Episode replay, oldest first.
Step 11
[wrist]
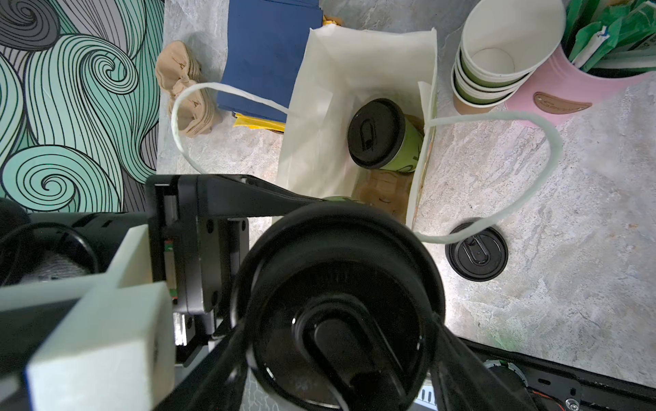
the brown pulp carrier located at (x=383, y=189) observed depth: 40.5cm.
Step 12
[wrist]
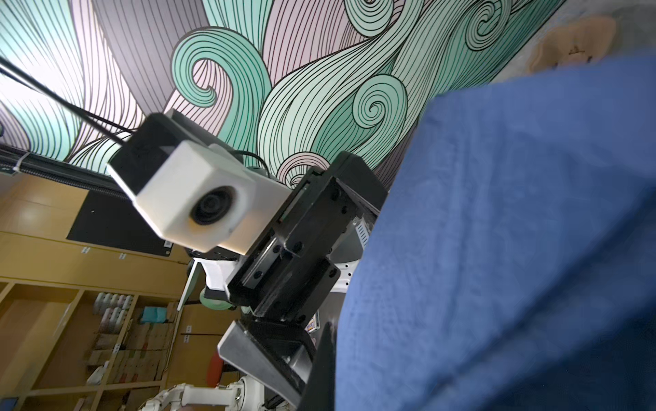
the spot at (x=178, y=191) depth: 8.1cm.
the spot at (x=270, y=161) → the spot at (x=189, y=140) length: 57.5cm.
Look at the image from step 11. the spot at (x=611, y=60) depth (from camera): 21.4cm.
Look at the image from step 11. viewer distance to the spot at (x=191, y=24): 62.1cm.
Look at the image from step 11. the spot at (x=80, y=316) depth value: 5.6cm.
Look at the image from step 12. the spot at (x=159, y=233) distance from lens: 8.2cm.
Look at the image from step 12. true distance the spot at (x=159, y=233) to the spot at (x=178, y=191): 1.6cm.
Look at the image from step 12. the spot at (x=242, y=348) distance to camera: 12.4cm.
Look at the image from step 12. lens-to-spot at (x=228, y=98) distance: 51.5cm.
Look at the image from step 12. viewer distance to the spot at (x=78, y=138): 49.1cm.
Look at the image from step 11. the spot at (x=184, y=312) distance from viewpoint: 12.2cm.
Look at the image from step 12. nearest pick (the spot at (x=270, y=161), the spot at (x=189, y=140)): The spot at (x=189, y=140).
